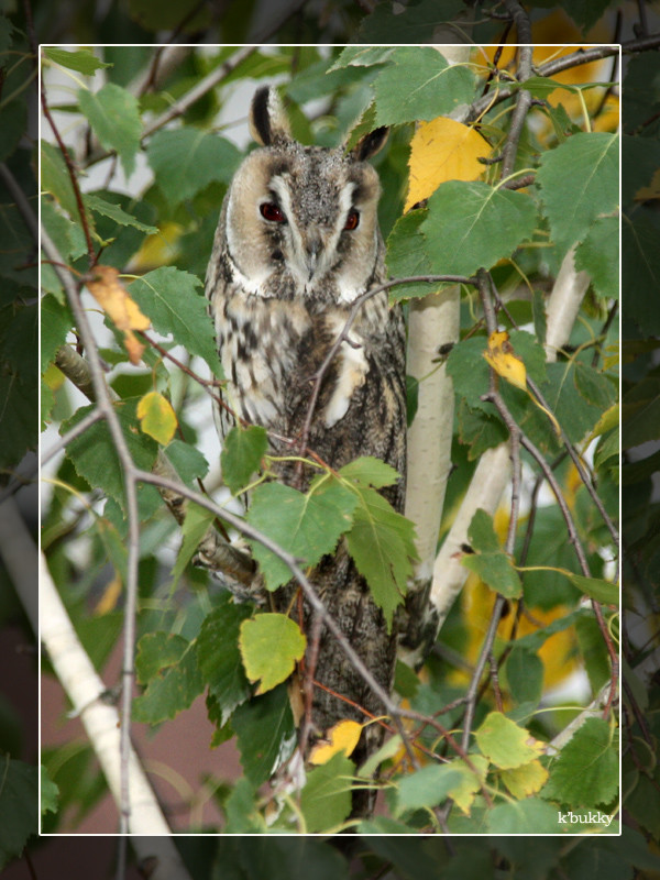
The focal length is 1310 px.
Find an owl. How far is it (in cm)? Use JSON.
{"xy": [283, 352], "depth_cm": 70.1}
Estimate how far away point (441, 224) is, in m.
0.563
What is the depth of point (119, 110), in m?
0.543
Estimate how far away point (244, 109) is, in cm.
65.4
